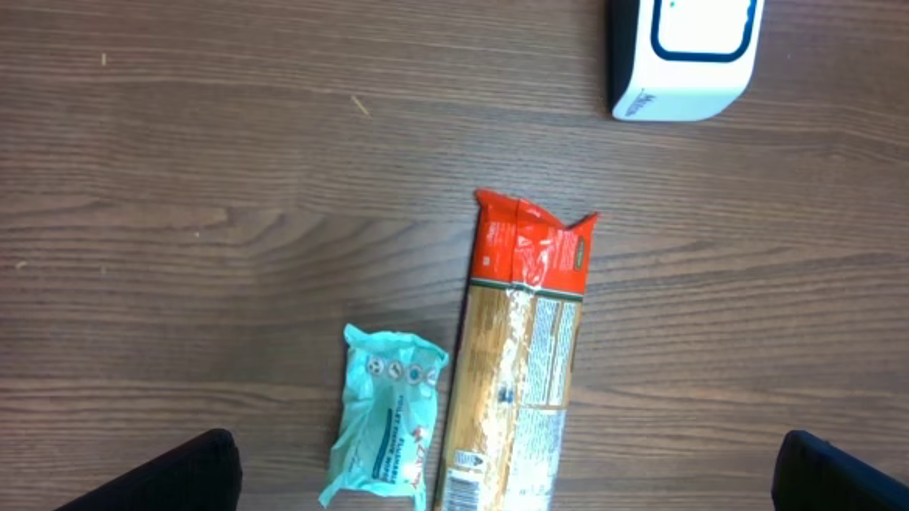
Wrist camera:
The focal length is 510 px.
Question: Work out how far the gripper fingertips are from the mint-green pouch at (395, 362). Answer in centimeters.
Answer: 27.0 cm

